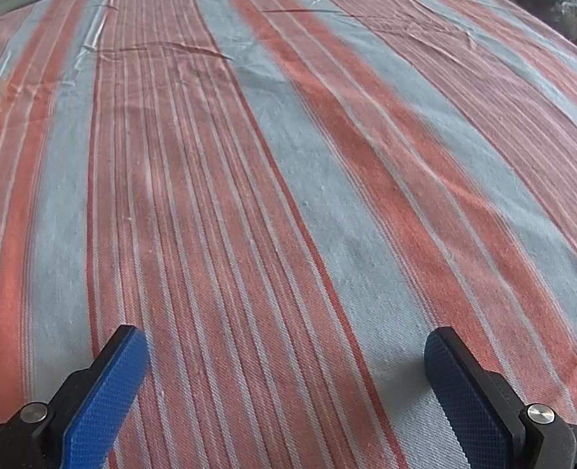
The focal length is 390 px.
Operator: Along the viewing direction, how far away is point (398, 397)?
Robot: I'd say 4.6 inches.
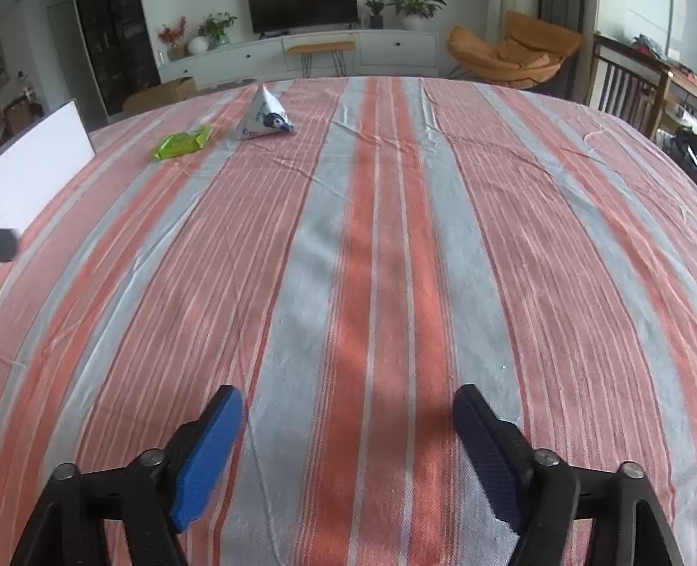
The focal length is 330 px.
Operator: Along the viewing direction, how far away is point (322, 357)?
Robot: I'd say 5.6 inches.
